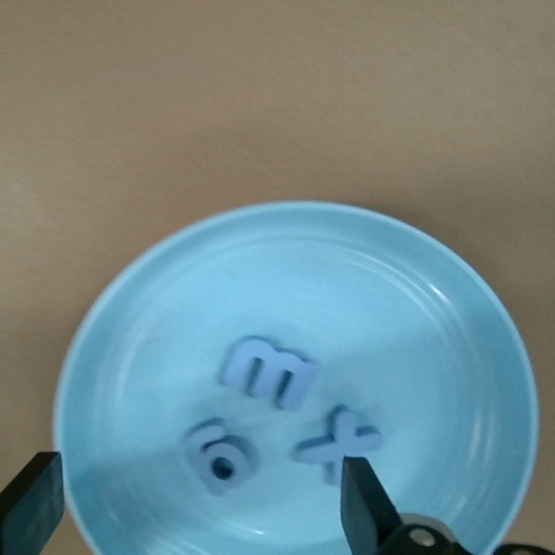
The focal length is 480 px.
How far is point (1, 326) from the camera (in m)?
0.212
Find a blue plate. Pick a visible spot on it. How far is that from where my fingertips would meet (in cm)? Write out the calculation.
Where the fingertips would meet: at (203, 478), depth ~ 16.4 cm
Blue plate: at (347, 294), depth ~ 20.0 cm
Ahead = object depth - fingertip depth = 20.0 - 16.4 = 3.6 cm
Right of the fingertips ~ 5.9 cm
Down from the fingertips ~ -6.4 cm
Straight-line distance = sqrt(ahead**2 + right**2 + down**2) = sqrt(3.6**2 + 5.9**2 + (-6.4)**2) = 9.4 cm
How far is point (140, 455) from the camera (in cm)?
21.3
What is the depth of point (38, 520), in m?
0.132
